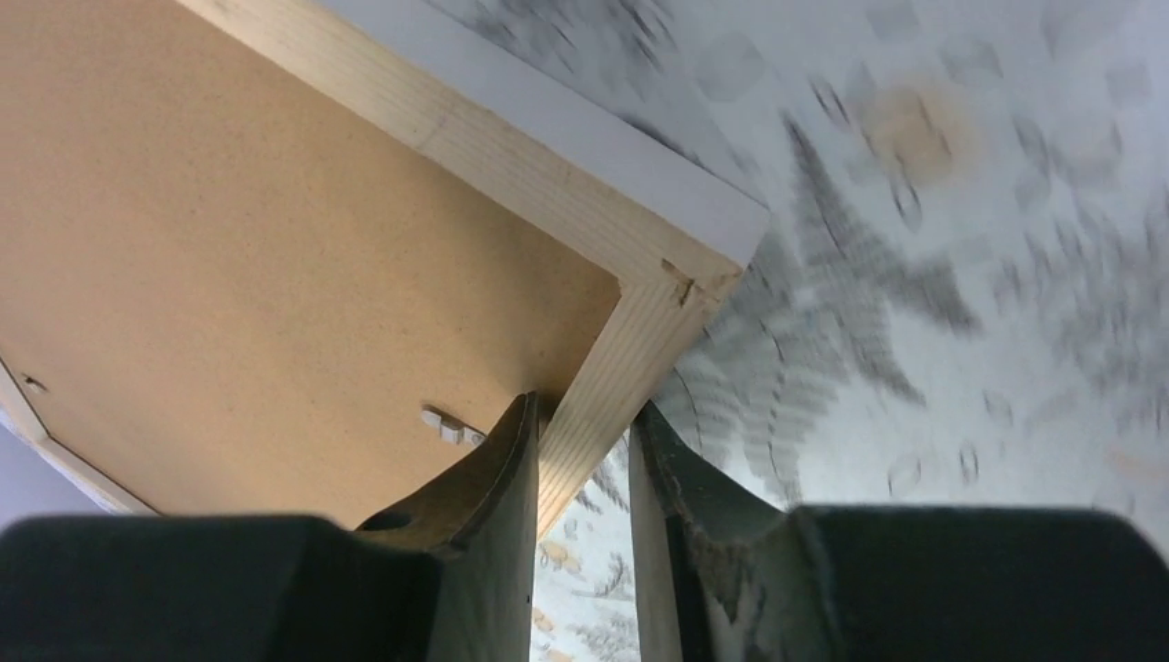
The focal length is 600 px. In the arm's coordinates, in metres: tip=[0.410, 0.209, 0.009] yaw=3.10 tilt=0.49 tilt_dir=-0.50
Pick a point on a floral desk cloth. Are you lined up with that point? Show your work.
Floral desk cloth: pixel (927, 364)
Spot straight below the gripper: (586, 411)
Error right in the picture ≈ 0.067 m
Error up in the picture ≈ 0.034 m
Picture right, in the arm's axes = (cos(yaw), sin(yaw)) = (cos(3.10), sin(3.10)) = (-0.999, 0.042)
Picture up, in the arm's axes = (-sin(yaw), cos(yaw)) = (-0.042, -0.999)
Move = error right · picture right + error up · picture up = 0.067 · (-0.999, 0.042) + 0.034 · (-0.042, -0.999) = (-0.068, -0.031) m
Goal = tip + move = (0.410, 0.209) + (-0.068, -0.031) = (0.342, 0.178) m
Distance to move = √((-0.068)² + (-0.031)²) = 0.075 m
Lined up (within 0.02 m)? 0.075 ≥ 0.02, so no
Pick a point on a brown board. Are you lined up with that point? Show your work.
Brown board: pixel (269, 288)
Spot straight below the gripper: (586, 411)
Error right in the picture ≈ -0.105 m
Error up in the picture ≈ 0.009 m
Picture right, in the arm's axes = (cos(yaw), sin(yaw)) = (cos(3.10), sin(3.10)) = (-0.999, 0.042)
Picture up, in the arm's axes = (-sin(yaw), cos(yaw)) = (-0.042, -0.999)
Move = error right · picture right + error up · picture up = -0.105 · (-0.999, 0.042) + 0.009 · (-0.042, -0.999) = (0.105, -0.013) m
Goal = tip + move = (0.410, 0.209) + (0.105, -0.013) = (0.515, 0.196) m
Distance to move = √(0.105² + (-0.013)²) = 0.106 m
Lined up (within 0.02 m)? 0.106 ≥ 0.02, so no
